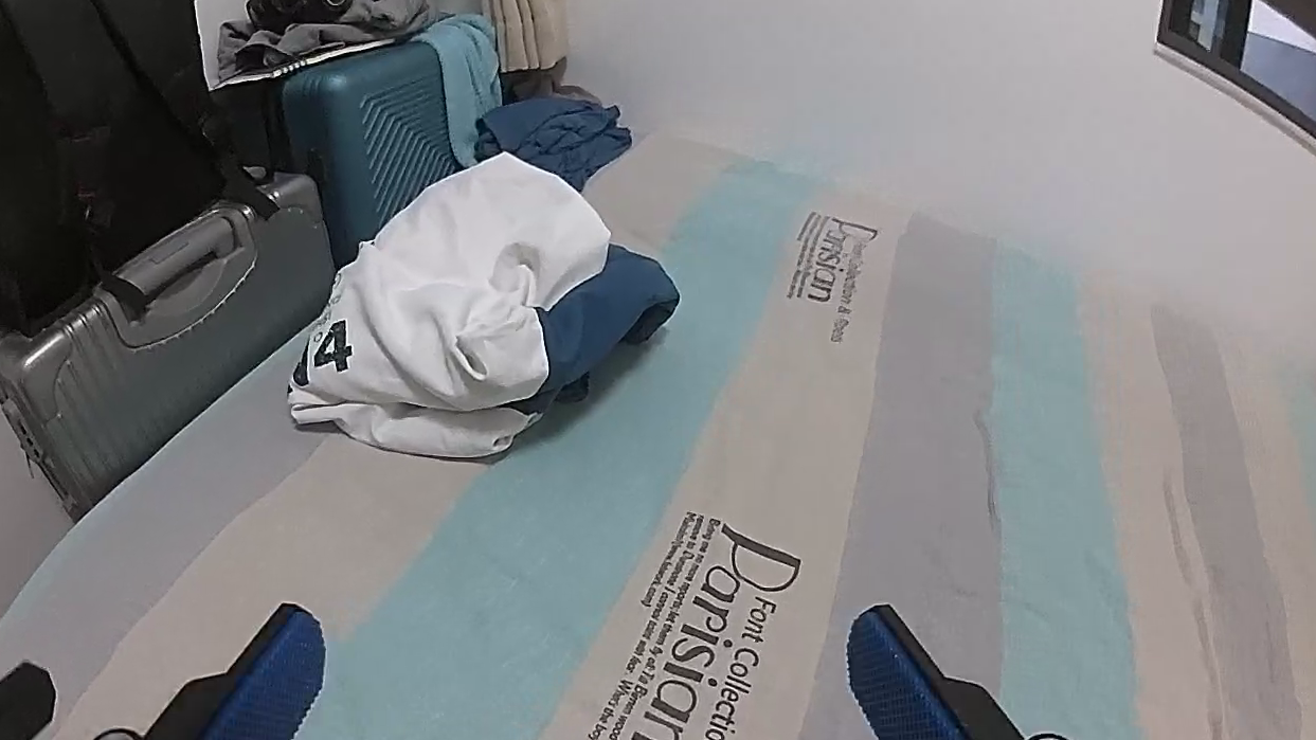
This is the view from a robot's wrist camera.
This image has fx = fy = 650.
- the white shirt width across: 0.32 metres
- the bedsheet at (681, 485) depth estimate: 0.56 metres
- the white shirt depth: 0.52 metres
